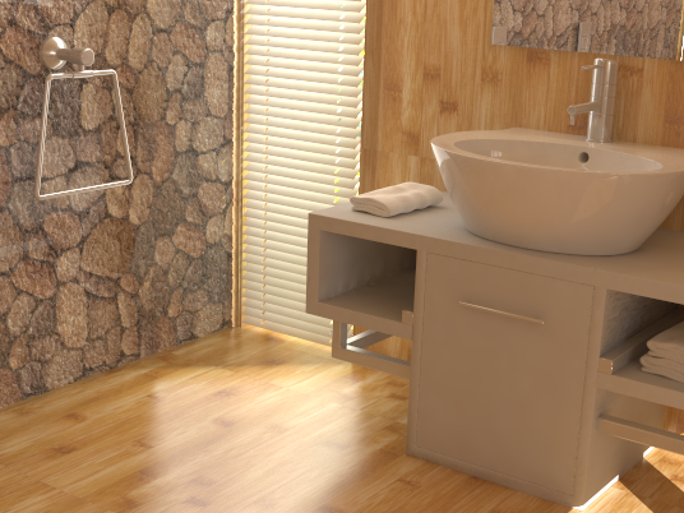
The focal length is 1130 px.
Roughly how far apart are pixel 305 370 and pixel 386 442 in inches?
21.8

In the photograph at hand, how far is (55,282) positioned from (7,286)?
16cm

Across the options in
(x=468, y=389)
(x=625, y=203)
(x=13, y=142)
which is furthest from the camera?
(x=13, y=142)

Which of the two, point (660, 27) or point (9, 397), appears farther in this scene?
point (9, 397)

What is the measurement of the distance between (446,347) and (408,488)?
0.34 metres

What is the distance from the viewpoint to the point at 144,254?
3.33m

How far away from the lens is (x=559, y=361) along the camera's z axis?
2524 millimetres

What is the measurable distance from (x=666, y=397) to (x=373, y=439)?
824mm

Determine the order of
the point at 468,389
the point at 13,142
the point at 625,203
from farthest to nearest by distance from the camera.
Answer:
the point at 13,142, the point at 468,389, the point at 625,203

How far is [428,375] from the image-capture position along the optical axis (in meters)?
2.74

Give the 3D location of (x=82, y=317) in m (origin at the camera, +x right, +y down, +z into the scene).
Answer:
(-0.73, 0.17, 3.17)

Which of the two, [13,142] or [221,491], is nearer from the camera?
[221,491]

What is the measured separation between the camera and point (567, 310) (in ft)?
8.17

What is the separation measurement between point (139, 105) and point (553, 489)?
1559 mm

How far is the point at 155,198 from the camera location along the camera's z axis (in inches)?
131

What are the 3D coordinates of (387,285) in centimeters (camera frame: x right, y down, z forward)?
(12, 8, 308)

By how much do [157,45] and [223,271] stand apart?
2.54ft

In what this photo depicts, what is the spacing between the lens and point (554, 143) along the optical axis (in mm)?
2822

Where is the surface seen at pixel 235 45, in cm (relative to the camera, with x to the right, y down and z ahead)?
(-33, -64, 350)

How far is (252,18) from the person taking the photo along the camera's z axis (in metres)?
3.50

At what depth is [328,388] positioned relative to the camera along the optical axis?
3251 mm

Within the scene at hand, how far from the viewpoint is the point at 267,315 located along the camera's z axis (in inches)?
145
